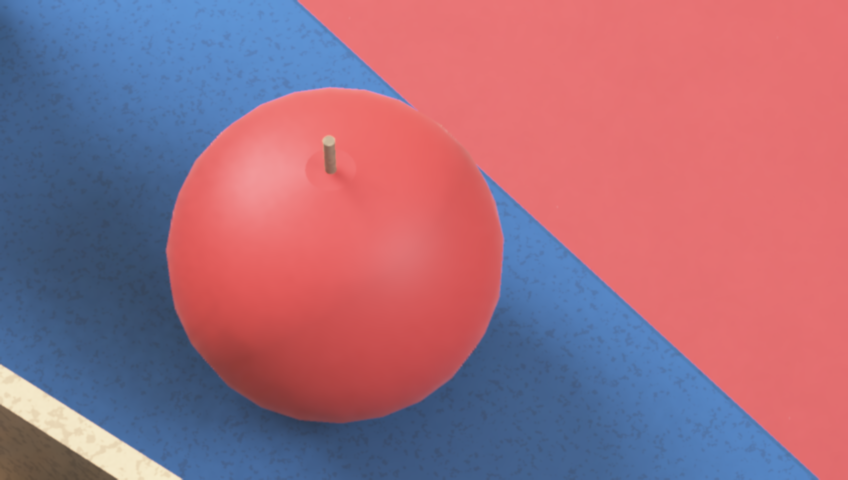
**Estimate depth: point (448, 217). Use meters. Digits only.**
0.465

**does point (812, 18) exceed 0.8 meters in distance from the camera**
Yep.

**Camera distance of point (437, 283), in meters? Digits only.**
0.462

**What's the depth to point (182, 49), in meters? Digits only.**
0.560

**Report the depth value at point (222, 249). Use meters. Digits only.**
0.462

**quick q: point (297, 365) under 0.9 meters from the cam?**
Yep.

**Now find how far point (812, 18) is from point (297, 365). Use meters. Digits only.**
1.267

